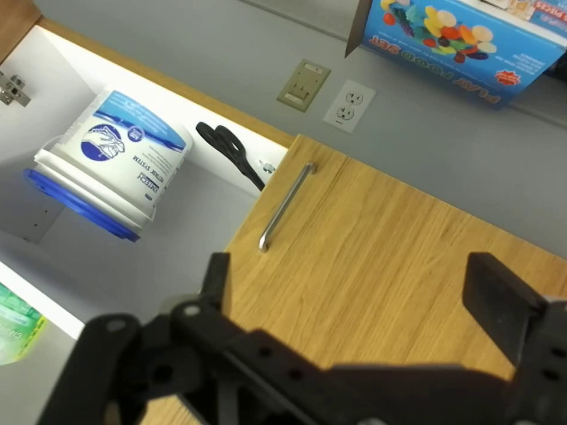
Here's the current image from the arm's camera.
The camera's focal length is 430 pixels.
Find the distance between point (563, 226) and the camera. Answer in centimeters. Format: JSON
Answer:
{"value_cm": 78.2}
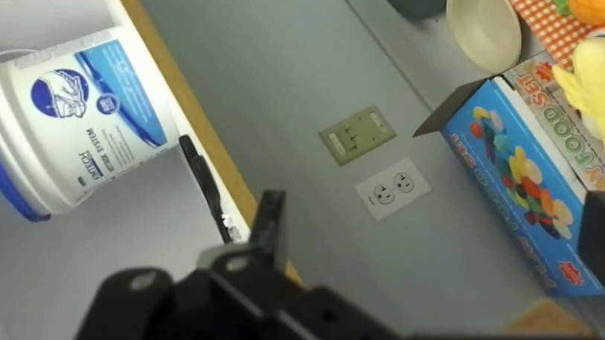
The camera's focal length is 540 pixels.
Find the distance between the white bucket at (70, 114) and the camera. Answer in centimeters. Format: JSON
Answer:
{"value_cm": 59.0}
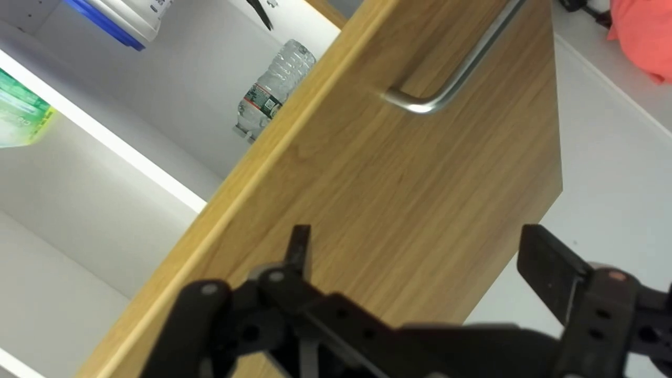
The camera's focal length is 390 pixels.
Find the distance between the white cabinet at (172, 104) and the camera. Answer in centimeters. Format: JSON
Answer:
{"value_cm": 79.8}
